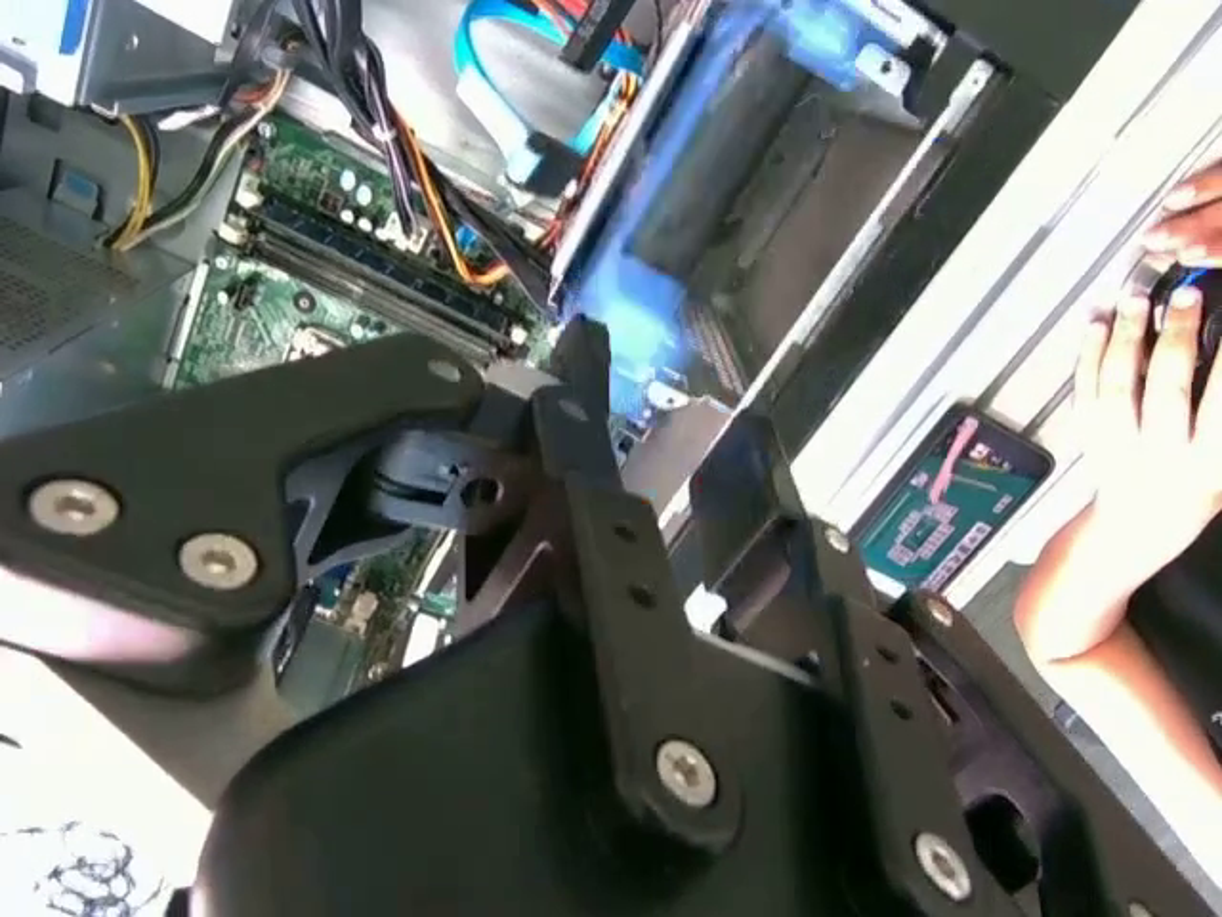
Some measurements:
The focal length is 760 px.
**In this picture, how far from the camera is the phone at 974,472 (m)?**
0.46 m.

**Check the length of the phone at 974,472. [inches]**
5 in end to end.

